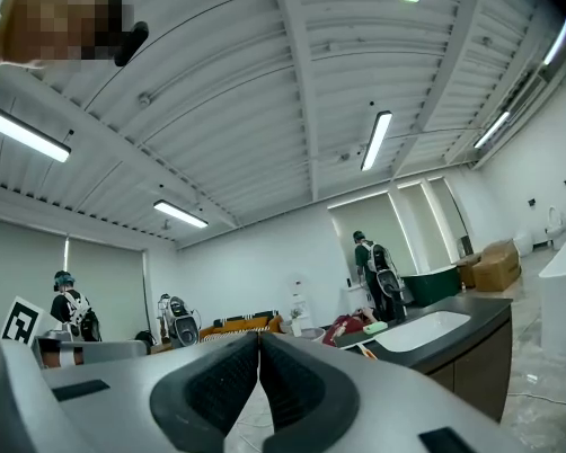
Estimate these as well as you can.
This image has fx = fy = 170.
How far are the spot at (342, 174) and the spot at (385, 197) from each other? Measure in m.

1.344

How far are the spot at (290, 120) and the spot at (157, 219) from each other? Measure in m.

3.053

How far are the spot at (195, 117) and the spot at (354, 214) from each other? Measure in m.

3.569

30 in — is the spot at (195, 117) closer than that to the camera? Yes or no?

No.

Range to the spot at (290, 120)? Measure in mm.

1973

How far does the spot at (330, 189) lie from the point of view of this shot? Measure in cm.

383.1

